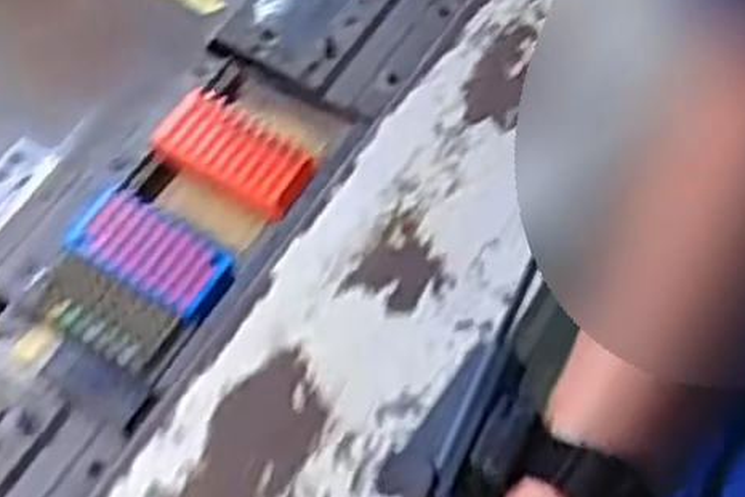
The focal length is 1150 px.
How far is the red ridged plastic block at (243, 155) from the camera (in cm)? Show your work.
Opposite edges: (166, 115), (302, 192)
Physical size ≈ 11.8 cm
Size in the image = √((302 − 166)² + (192 − 115)²) = 156 px
Distance from the camera = focal length × physical size / size in the image = 1150 × 11.8 / 156 = 87.0 cm
